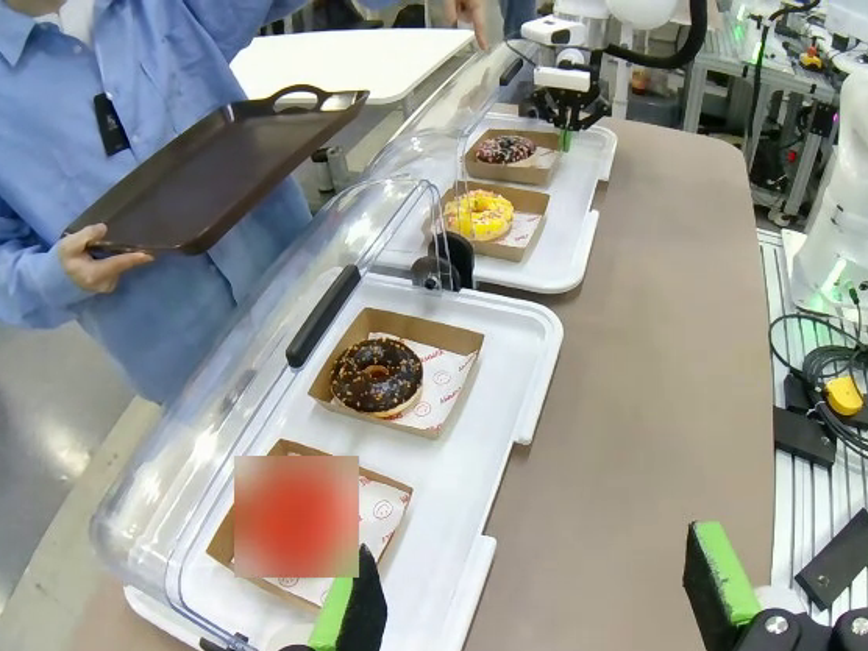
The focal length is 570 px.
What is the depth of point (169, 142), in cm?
51.6
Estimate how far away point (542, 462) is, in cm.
52.3
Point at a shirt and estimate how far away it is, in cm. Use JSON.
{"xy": [158, 58], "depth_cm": 47.9}
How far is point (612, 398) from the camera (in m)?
0.569
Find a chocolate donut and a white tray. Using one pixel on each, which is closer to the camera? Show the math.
Chocolate donut: at (377, 381), depth ≈ 54.0 cm
White tray: at (436, 562), depth ≈ 45.2 cm
Compare the depths: 45.2 < 54.0
Closer to the camera: white tray
